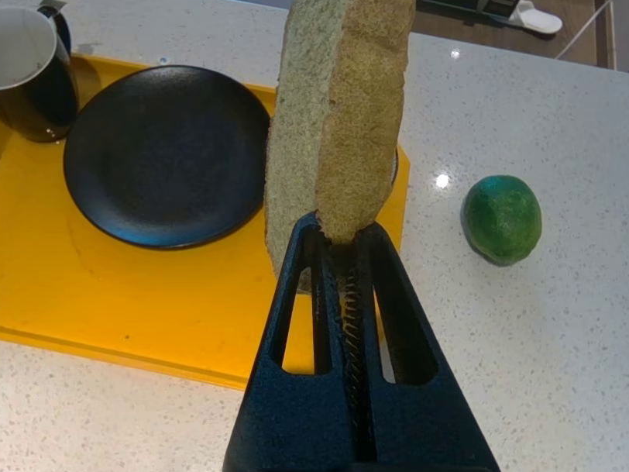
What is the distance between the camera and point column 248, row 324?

The camera is 443 mm from point column 248, row 324.

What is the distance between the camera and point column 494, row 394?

The camera is 443 mm from point column 494, row 394.

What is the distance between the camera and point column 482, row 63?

The camera is 585 mm from point column 482, row 63.

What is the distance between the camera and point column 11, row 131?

The camera is 496 mm from point column 11, row 131.

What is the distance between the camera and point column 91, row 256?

The camera is 455 mm from point column 91, row 256.

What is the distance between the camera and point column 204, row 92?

The camera is 517 mm from point column 204, row 92.

